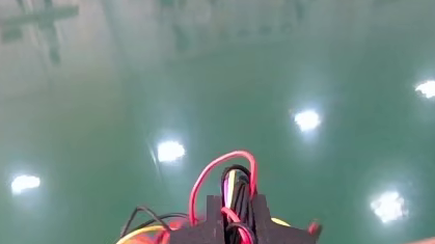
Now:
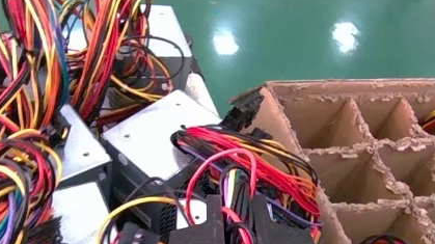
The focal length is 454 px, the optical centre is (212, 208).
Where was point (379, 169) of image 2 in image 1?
out of view
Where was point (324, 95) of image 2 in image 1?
out of view
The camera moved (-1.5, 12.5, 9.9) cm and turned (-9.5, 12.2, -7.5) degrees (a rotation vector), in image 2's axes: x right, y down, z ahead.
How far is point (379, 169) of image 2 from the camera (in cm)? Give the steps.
Match in image 1: out of view, so can't triangulate
Depth ≈ 47.0 cm
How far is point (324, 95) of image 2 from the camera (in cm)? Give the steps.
Match in image 1: out of view, so can't triangulate
Depth ≈ 52.2 cm
